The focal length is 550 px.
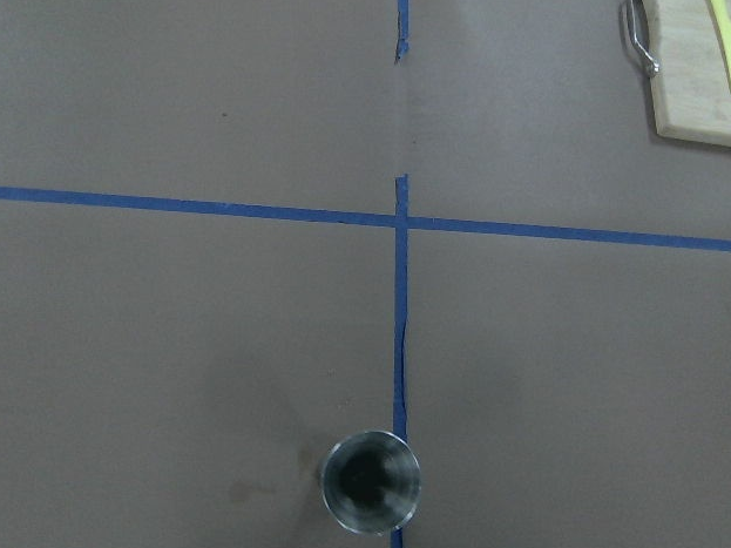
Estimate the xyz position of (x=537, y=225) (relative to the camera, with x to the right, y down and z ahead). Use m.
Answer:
(0.139, -0.039, 0.441)

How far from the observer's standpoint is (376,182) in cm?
43.3

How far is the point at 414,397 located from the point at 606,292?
17.7 cm

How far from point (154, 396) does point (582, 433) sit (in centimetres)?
30.2

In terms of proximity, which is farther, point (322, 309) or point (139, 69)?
point (139, 69)

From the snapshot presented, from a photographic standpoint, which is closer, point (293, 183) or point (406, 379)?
point (406, 379)

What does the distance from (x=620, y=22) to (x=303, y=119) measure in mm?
321

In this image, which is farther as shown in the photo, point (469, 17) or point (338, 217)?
point (469, 17)

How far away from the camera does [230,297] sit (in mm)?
391

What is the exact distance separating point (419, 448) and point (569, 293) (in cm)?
16.9

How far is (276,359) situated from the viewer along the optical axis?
0.38 metres

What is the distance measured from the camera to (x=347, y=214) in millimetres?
422

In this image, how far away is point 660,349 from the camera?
42.2cm

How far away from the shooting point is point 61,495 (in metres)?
0.34

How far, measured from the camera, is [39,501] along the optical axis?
13.27 inches

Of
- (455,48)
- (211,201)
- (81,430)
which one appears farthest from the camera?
(455,48)

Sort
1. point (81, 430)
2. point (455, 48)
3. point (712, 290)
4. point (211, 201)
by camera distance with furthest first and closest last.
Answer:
point (455, 48) > point (712, 290) > point (211, 201) > point (81, 430)

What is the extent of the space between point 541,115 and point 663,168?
0.12 metres

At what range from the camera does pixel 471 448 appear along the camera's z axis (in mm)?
381

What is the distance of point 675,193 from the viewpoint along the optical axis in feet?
1.53

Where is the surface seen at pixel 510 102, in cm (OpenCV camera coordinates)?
(12.6, -14.8, 47.3)

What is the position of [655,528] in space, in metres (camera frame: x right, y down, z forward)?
(0.204, 0.179, 0.381)

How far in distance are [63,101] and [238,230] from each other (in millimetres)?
170
